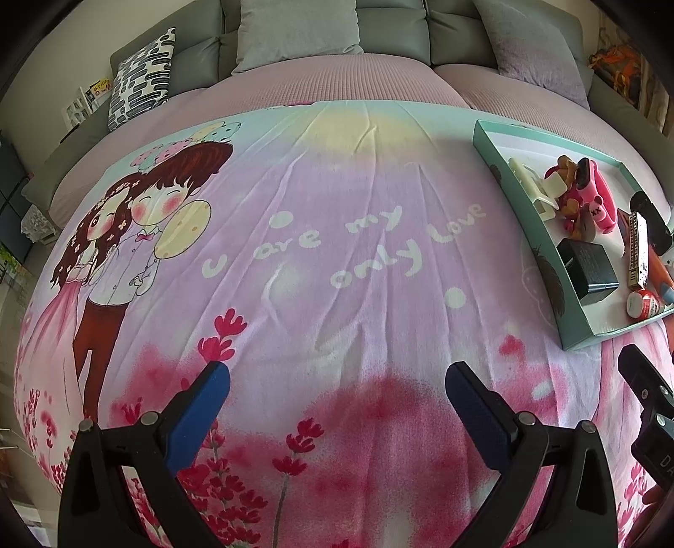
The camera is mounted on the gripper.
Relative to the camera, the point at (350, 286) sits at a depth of 0.15 m.
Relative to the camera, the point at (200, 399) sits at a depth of 0.08 m.
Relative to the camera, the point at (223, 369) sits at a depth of 0.10 m.
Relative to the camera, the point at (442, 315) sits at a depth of 0.14 m.
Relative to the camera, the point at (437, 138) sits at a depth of 0.23 m.
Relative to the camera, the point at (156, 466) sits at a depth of 0.04 m.
